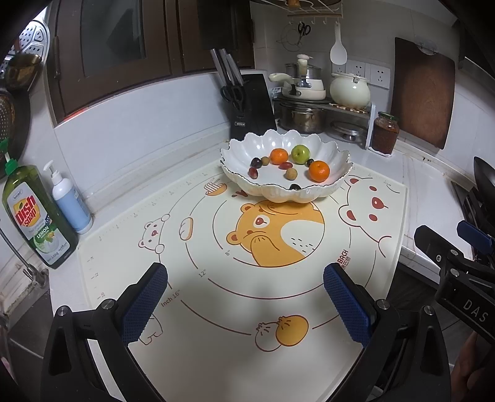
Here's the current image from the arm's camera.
Q1. Shifting my gaze from the jar near (384, 133) to the knife block near (252, 105) in this shot, do my eyes move right or left?
A1. left

Q2. When the jar near (384, 133) is dragged toward the photo's centre, which side of it leads, left or right?
A2. left

